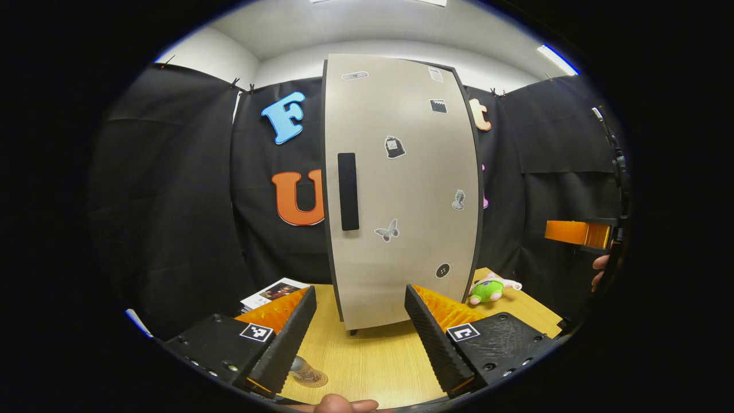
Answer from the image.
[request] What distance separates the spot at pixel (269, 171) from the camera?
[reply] 33.5 inches
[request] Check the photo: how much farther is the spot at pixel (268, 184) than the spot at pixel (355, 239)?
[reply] 20.2 inches
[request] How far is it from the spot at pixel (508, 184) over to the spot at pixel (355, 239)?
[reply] 42.1 inches
